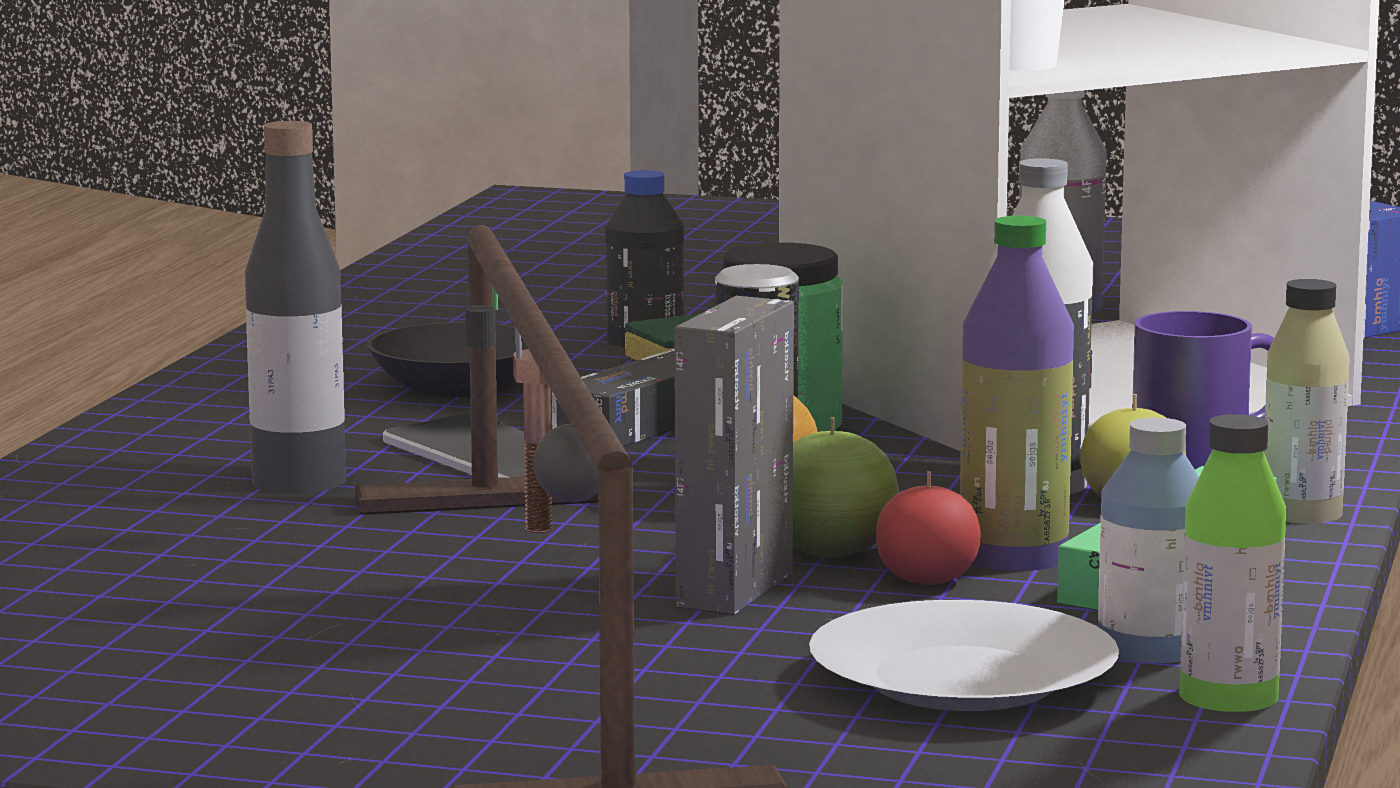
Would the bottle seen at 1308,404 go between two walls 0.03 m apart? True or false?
False.

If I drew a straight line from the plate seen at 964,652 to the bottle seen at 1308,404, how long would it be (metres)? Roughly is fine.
Approx. 0.4 m.

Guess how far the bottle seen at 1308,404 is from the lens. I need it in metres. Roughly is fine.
Approx. 2.1 m.

